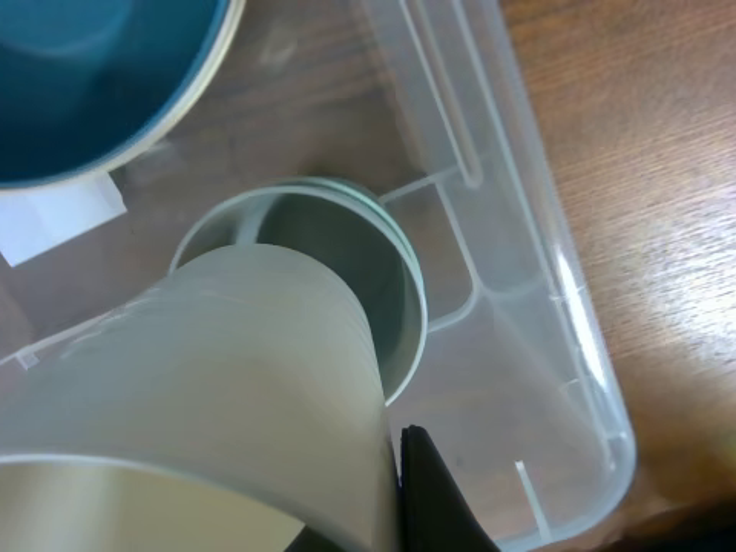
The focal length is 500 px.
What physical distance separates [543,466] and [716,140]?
0.204 meters

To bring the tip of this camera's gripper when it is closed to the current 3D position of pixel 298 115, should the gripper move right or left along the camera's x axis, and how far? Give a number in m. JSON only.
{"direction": "left", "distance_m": 0.037}

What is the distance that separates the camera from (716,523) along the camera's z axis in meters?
0.305

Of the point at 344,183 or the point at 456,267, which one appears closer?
the point at 344,183

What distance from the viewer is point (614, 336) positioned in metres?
0.266

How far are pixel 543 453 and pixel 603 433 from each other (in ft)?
0.122

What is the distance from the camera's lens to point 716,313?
0.260 metres

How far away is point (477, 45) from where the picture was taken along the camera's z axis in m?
0.223

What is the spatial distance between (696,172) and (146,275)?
283mm

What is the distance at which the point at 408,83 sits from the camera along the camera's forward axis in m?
0.229

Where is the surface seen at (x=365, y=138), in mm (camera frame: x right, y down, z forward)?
(-1, -65, 238)

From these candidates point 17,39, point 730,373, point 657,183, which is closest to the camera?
point 17,39

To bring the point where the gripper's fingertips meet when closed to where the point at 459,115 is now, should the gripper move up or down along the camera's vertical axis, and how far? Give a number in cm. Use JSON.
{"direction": "up", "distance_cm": 11.0}

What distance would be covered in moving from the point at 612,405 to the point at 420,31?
22.8 cm

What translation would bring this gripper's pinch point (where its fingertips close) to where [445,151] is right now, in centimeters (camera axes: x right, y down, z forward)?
(3.3, -9.4, 14.3)

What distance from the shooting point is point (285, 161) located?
24.2 cm

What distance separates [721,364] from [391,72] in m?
0.241

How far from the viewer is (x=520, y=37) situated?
221mm

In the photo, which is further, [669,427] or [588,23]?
[669,427]

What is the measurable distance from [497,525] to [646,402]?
0.120 meters

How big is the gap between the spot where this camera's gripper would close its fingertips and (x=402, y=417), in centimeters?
20.0

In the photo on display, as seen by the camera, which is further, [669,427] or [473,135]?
[669,427]

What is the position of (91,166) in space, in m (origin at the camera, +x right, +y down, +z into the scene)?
(-0.098, -0.039, 0.181)

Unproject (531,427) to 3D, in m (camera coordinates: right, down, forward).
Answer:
(0.096, 0.089, 0.287)

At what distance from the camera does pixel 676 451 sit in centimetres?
28.9

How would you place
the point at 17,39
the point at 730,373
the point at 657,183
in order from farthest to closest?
the point at 730,373 → the point at 657,183 → the point at 17,39

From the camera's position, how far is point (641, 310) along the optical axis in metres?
0.261
